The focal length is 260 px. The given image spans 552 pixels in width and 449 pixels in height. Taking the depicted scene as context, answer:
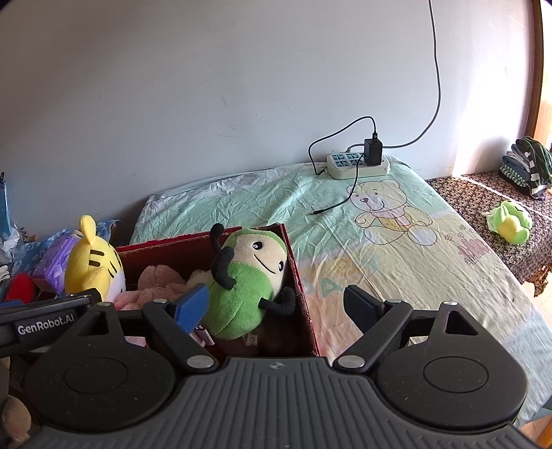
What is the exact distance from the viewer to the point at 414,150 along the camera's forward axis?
757 millimetres

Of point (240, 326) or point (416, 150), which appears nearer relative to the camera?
point (240, 326)

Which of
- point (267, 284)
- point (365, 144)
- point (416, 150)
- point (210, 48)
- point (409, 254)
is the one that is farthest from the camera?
point (416, 150)

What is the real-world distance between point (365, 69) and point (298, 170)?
345 mm

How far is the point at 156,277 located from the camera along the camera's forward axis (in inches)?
10.68

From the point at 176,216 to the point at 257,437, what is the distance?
23.27 inches

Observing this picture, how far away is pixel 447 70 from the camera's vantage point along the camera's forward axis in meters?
0.595

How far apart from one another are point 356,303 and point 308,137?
2.053ft

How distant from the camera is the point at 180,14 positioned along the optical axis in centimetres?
41.5

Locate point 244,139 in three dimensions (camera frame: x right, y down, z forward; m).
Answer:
(-0.088, -0.222, 0.644)

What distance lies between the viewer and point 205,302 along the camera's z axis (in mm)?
122

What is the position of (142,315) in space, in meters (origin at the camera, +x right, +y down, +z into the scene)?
(-0.049, 0.033, 0.080)

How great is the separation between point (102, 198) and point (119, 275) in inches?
21.66

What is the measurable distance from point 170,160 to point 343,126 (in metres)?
0.483

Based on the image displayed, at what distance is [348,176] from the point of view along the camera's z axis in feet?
2.067

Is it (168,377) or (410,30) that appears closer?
(168,377)

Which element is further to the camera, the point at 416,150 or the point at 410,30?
the point at 416,150

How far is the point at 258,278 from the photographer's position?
22.2 cm

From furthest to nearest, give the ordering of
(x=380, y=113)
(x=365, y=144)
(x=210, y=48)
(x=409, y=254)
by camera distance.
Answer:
(x=380, y=113) → (x=365, y=144) → (x=210, y=48) → (x=409, y=254)

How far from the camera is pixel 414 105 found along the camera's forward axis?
0.659 m

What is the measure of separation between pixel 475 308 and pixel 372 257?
0.680ft

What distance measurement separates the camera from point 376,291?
369 mm

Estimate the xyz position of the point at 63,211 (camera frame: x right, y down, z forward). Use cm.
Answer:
(-69.9, -4.2, 62.5)
